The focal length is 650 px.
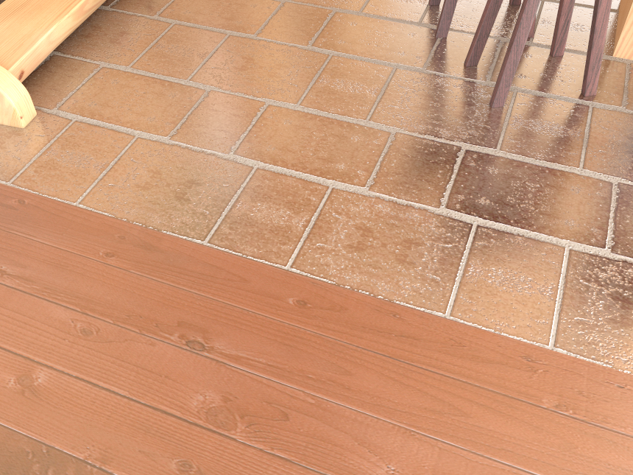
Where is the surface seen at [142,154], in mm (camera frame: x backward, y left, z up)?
(-2481, 669, 320)

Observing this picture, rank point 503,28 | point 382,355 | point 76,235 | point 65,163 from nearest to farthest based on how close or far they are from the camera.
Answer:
point 382,355
point 76,235
point 65,163
point 503,28

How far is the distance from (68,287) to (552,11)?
2.57 m

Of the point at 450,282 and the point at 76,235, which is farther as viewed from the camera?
the point at 76,235

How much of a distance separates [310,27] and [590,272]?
1.75 metres

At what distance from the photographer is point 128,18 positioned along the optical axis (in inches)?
125

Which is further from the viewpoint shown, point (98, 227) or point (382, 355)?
point (98, 227)

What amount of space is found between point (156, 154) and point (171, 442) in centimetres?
118

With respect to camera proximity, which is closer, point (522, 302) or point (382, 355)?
point (382, 355)

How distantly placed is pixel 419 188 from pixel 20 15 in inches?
75.6

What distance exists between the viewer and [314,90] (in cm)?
276

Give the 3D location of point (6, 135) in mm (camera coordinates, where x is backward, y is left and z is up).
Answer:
(-2565, 1242, 409)

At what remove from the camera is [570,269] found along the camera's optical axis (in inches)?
82.4

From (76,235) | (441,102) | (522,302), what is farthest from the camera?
(441,102)

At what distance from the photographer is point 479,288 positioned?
6.71 ft

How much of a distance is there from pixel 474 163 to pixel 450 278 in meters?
0.57

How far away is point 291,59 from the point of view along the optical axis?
2.92 m

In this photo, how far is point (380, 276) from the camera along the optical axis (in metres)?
2.08

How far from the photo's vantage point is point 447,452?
1.69 meters

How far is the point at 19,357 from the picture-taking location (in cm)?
187

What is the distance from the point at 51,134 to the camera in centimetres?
257

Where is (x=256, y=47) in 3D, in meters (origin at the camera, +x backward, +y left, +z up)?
(-2.99, 0.28, 0.88)

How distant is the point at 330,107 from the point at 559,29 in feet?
3.45
